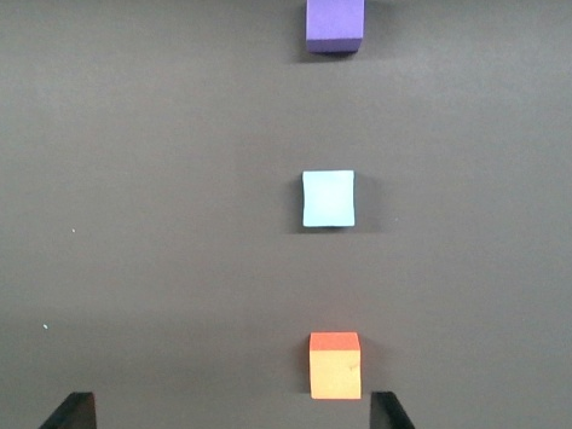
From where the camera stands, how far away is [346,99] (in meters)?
0.584

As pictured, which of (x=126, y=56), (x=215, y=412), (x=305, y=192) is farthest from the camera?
(x=215, y=412)

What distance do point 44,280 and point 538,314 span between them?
2.159 ft

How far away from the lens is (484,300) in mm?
595

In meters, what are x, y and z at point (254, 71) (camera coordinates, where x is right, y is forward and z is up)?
(-0.040, 0.588, 0.176)

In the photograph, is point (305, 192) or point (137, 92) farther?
point (137, 92)

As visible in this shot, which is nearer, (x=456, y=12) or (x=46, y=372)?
(x=456, y=12)

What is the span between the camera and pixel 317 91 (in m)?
0.585

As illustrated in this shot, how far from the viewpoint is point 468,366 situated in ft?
1.985

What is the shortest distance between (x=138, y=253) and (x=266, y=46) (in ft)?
1.029

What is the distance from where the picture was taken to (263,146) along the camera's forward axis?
0.597m

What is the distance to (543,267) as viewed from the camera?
58.7cm

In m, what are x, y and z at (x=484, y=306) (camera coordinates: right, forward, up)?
(0.248, 0.596, -0.116)

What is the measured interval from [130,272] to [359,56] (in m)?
0.406

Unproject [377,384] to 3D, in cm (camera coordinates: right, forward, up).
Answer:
(12.1, 61.6, -22.7)

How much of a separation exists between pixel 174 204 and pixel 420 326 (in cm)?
35.5

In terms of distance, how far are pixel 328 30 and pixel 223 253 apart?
0.295 meters

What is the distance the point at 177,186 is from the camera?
23.96 inches

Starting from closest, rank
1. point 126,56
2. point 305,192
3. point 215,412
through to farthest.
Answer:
point 305,192 < point 126,56 < point 215,412

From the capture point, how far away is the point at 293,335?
0.617 metres

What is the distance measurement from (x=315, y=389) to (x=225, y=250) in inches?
8.20

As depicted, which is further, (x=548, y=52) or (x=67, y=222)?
(x=67, y=222)

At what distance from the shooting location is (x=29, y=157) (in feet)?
2.028
